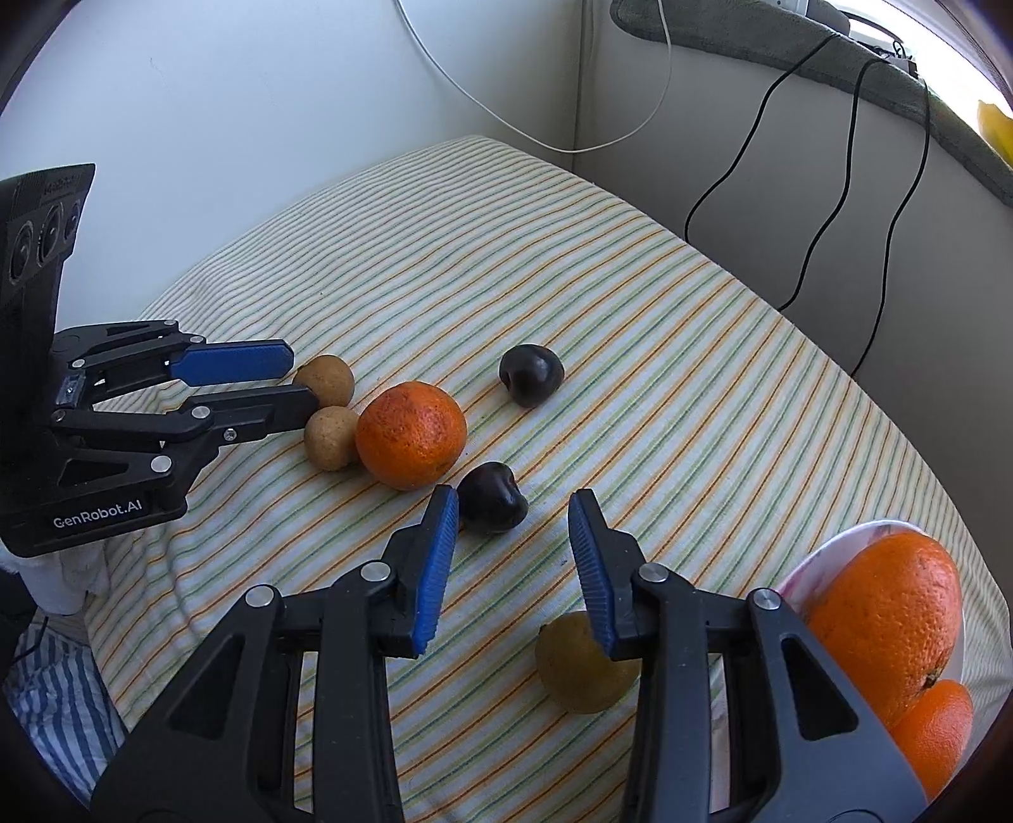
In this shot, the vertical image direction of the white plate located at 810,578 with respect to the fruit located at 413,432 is down.
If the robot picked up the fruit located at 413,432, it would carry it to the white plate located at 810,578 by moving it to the right in the frame.
